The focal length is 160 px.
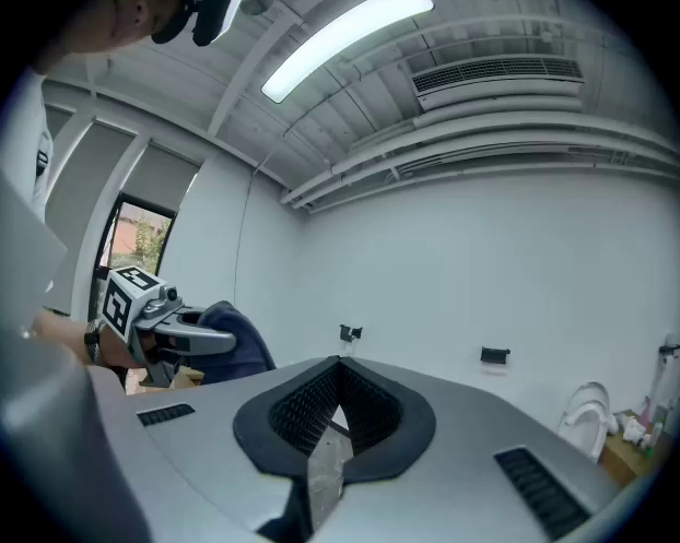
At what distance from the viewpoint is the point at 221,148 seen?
1.386 m

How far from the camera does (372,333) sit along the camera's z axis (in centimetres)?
132.4

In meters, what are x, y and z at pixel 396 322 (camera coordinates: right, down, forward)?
(0.445, 0.406, 1.231)

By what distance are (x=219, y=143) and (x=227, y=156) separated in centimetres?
24.4

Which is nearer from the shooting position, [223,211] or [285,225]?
[223,211]

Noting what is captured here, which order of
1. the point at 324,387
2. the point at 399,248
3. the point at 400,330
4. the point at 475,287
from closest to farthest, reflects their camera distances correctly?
the point at 324,387
the point at 475,287
the point at 400,330
the point at 399,248

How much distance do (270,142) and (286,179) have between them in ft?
1.551

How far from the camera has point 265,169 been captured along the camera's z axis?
163.1 cm

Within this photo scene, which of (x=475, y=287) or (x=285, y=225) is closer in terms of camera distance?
(x=475, y=287)

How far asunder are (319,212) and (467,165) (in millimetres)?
1800

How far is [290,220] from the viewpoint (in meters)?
2.131

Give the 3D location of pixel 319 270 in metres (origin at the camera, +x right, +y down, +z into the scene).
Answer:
(-0.235, -0.013, 1.904)

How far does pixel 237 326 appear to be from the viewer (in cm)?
17.7

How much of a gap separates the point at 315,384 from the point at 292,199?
229.0cm

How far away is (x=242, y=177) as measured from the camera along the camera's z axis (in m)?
1.612

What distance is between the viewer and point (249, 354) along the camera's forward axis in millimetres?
181

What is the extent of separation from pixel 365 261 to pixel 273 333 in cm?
137.6

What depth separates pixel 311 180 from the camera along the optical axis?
63.35 inches

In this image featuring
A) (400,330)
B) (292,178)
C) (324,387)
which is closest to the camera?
(324,387)

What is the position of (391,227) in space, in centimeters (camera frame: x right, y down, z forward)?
(48.4, -41.1, 148.1)

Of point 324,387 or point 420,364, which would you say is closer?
point 324,387

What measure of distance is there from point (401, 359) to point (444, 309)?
49.3 centimetres

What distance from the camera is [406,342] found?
1.140m
